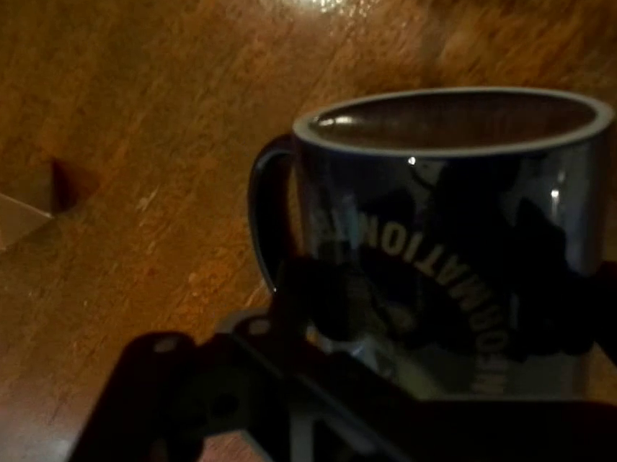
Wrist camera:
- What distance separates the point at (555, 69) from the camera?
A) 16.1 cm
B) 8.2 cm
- A) 16.1 cm
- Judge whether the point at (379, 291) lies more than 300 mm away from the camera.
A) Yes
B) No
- B) No
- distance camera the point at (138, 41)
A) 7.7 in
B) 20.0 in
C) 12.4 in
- A) 7.7 in
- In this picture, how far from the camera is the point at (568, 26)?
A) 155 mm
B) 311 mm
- A) 155 mm
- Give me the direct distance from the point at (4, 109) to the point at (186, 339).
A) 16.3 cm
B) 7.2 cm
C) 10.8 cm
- A) 16.3 cm
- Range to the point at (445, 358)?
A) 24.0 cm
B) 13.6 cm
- B) 13.6 cm
